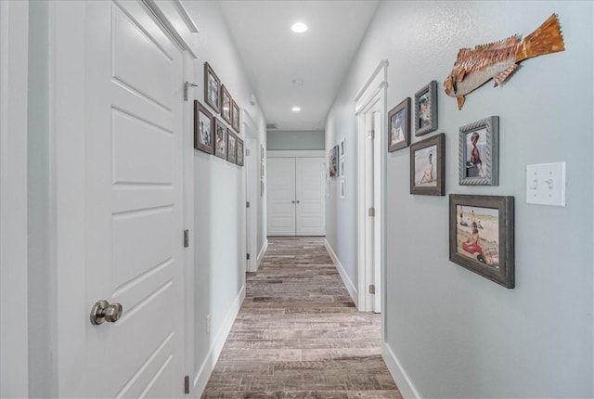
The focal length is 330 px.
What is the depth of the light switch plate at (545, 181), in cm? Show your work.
Endpoints: (546, 163), (546, 205)
True size ≈ 10.5 cm
Apparent size = 205 - 163 = 42 px
Distance from the camera = focal length · true size / apparent size = 330 · 10.5 / 42 = 82.5 cm
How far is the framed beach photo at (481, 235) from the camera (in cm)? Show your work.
Endpoints: (506, 195), (506, 288)
True size ≈ 30.7 cm
Apparent size = 288 - 195 = 93 px
Distance from the camera = focal length · true size / apparent size = 330 · 30.7 / 93 = 108.9 cm
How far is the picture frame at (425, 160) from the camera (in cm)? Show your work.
Endpoints: (437, 133), (436, 196)
True size ≈ 28.8 cm
Apparent size = √((437 - 436)² + (196 - 133)²) = 63 px
Distance from the camera = focal length · true size / apparent size = 330 · 28.8 / 63 = 150.9 cm
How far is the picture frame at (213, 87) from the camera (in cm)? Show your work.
Endpoints: (205, 62), (219, 113)
True size ≈ 33.7 cm
Apparent size = √((219 - 205)² + (113 - 62)²) = 53 px
Distance from the camera = focal length · true size / apparent size = 330 · 33.7 / 53 = 209.8 cm
